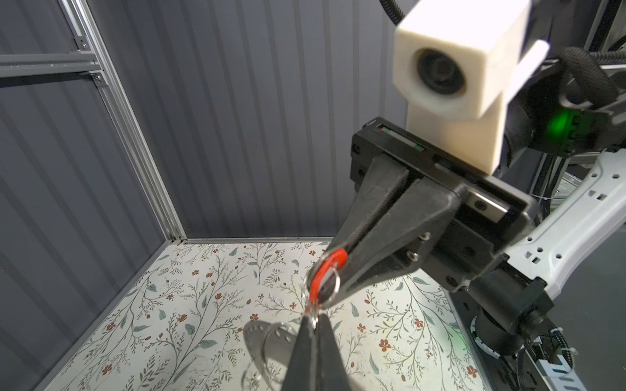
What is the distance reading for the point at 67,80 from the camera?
48.1cm

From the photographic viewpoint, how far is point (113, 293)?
57.2 cm

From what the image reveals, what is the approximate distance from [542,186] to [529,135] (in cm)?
55.4

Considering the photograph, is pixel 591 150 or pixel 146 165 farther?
pixel 146 165

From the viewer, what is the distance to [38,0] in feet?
1.43

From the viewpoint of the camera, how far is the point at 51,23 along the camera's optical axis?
1.487 ft

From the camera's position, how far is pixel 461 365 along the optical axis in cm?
37.6

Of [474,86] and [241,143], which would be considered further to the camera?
[241,143]

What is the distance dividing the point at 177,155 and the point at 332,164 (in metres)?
0.42

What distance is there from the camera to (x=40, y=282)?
1.428 feet

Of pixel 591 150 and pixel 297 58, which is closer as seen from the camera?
pixel 591 150

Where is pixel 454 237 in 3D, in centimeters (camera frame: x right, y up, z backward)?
(8.2, -2.2, -13.8)

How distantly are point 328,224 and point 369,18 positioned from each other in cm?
47.2

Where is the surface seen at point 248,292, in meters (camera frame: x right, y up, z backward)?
(-0.142, -0.201, -0.530)

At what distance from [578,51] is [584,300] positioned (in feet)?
1.71

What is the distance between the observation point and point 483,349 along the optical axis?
382mm

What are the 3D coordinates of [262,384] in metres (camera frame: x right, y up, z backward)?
(-0.080, -0.280, -0.383)

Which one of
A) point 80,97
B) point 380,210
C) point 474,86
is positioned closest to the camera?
point 474,86

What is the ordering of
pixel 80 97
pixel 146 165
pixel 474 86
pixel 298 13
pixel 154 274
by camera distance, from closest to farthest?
pixel 474 86, pixel 298 13, pixel 80 97, pixel 154 274, pixel 146 165

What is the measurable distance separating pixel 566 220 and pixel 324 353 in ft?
1.30

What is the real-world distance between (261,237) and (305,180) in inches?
9.38

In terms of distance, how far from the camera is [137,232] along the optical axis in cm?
64.1

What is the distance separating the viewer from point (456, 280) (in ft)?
0.47
